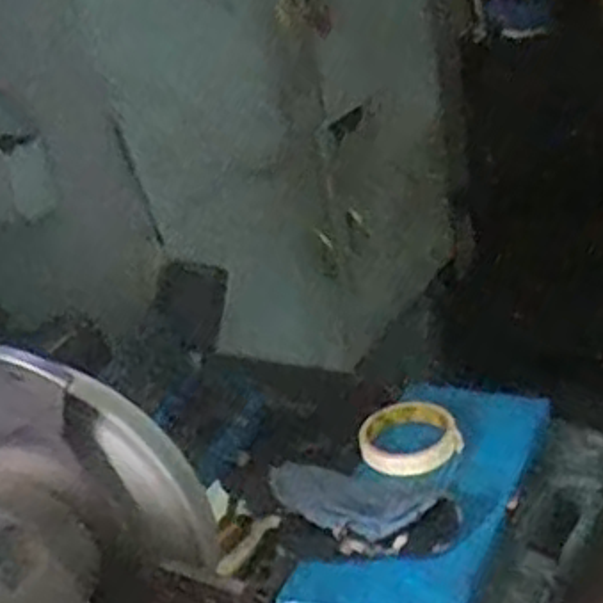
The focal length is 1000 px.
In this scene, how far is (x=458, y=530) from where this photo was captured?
854 millimetres

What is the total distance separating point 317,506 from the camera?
2.813 feet

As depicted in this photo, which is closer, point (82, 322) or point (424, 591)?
point (424, 591)

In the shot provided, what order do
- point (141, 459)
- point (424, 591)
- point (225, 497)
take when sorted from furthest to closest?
point (225, 497) → point (424, 591) → point (141, 459)

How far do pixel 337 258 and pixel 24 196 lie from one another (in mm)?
508

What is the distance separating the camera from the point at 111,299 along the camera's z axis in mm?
1290

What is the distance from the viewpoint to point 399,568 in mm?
834

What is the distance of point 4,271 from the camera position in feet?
4.355

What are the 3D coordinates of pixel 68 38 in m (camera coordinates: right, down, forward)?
(-0.284, -0.321, 1.208)

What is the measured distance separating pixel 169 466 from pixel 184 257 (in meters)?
0.895

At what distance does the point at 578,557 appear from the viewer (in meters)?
0.894

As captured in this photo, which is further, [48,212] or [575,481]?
[48,212]

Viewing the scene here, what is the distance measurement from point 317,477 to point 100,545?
1.623 ft

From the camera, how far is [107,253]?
129.3 cm

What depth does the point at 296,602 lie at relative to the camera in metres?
0.822

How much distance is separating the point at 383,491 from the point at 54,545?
0.514m

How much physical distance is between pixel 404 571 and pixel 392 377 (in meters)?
0.386

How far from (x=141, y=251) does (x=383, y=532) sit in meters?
0.585

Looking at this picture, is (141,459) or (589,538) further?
(589,538)

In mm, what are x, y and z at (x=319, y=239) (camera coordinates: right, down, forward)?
(28, -98, 1560)

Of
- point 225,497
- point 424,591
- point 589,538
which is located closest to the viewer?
point 424,591

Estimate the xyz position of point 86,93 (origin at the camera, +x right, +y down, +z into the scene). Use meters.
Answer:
(-0.267, -0.258, 1.231)

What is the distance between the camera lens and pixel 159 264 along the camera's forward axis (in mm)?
1289
